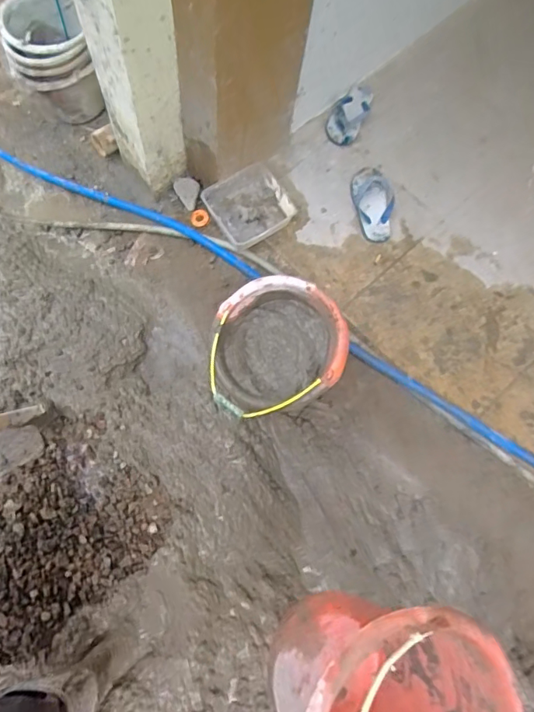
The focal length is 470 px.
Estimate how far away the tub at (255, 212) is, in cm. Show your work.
Edges: (216, 226), (281, 185)
True size ~ 21.7 cm
Size in the image = sqrt((281 - 216)**2 + (226 - 185)**2) = 77 px
Depth = focal length * true size / size in the image = 470 * 21.7 / 77 = 132.5 cm
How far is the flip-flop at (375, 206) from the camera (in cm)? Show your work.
Edges: (365, 168), (384, 242)
True size ~ 21.3 cm
Size in the image = sqrt((384 - 365)**2 + (242 - 168)**2) = 76 px
Depth = focal length * true size / size in the image = 470 * 21.3 / 76 = 131.7 cm
